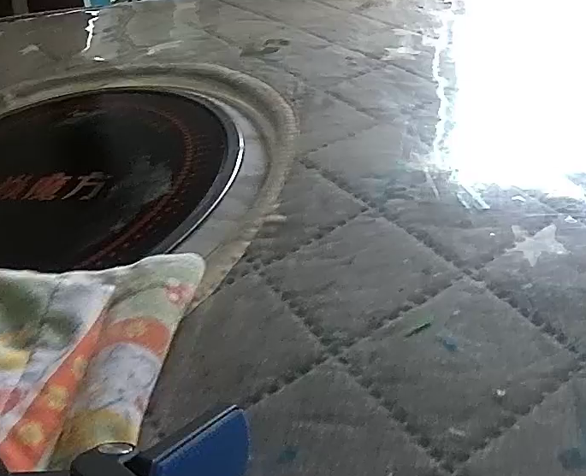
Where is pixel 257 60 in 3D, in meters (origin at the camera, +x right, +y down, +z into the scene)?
(-0.027, -0.115, 0.403)

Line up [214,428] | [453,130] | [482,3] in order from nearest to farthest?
[214,428]
[453,130]
[482,3]

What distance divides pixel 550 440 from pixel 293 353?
8.0 cm

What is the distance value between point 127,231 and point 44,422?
0.358 feet

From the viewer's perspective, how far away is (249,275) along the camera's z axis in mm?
225

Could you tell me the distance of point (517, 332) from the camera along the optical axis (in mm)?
183

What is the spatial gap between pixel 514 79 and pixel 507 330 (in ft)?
0.667

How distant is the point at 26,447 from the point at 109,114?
0.813 ft

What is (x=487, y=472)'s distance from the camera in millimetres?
146

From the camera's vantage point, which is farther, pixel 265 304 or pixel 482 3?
pixel 482 3

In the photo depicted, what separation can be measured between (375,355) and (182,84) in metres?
0.257

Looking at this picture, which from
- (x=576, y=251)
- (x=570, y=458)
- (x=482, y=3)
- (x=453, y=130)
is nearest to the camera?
(x=570, y=458)

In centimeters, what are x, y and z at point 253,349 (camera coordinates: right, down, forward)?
(-1.3, 3.4, 19.5)

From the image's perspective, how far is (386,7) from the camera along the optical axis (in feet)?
1.566

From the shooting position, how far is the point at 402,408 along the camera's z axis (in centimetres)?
16.8

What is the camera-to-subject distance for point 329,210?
0.250m

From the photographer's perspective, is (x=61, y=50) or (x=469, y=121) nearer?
(x=469, y=121)

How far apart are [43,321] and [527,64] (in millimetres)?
303

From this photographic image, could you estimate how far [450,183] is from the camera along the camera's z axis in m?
0.255

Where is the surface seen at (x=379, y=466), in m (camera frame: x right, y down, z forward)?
(0.020, 0.059, 0.154)

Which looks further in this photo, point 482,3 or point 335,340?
point 482,3

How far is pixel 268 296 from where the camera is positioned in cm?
21.4

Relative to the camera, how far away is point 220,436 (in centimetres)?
12.1
